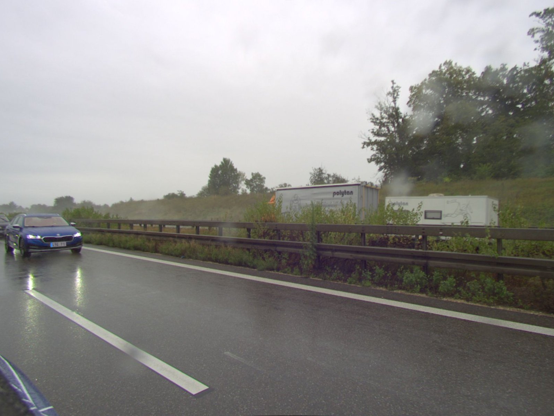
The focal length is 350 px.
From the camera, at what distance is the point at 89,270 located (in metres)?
9.29

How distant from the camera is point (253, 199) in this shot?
183 feet

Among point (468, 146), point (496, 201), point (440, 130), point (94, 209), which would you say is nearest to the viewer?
point (496, 201)

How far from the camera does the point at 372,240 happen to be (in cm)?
751

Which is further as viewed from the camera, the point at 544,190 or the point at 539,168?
the point at 539,168

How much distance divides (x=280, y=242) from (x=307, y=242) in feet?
2.34

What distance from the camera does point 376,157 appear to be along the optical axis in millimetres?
53197

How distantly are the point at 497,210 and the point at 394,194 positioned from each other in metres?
5.57

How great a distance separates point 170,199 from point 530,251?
78876 mm

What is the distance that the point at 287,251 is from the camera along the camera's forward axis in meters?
8.86

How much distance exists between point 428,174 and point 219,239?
153ft

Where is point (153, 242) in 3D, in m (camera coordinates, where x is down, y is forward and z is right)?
(1.30, 13.65, -4.80)

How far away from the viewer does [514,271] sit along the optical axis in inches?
213

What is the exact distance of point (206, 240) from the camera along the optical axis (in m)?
11.3

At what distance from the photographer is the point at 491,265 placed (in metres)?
5.63

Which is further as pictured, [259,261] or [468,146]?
[468,146]

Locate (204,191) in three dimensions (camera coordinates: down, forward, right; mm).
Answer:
(-3162, 69559, -14456)

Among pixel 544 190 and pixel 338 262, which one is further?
pixel 544 190

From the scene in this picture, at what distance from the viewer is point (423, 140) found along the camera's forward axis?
5209cm

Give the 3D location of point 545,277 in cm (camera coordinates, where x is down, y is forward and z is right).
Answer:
(117, 576, 461)

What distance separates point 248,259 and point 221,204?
5012cm

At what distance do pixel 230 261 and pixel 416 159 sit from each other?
48304 mm

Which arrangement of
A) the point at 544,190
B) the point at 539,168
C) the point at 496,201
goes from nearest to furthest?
the point at 496,201 < the point at 544,190 < the point at 539,168
